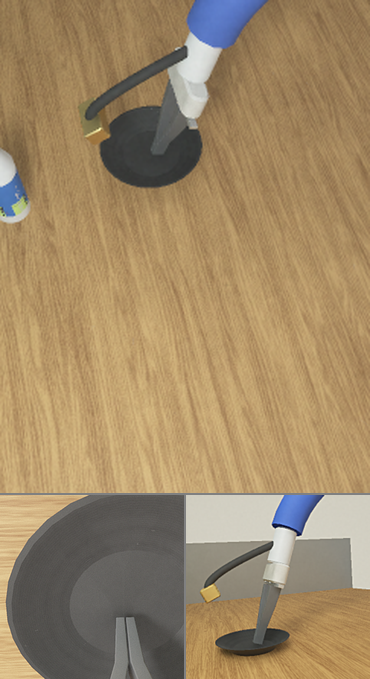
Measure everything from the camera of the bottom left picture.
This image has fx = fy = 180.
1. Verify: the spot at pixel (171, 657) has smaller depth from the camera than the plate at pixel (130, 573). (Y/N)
N.
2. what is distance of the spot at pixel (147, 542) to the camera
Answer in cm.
Depth: 9.5 cm.
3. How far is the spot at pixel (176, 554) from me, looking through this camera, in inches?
The camera is 3.8 in from the spot at pixel (176, 554).
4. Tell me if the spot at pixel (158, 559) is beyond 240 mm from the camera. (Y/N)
N.
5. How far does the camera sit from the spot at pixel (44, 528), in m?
Estimated at 0.081 m.
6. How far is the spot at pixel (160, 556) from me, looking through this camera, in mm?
Looks like 101 mm.
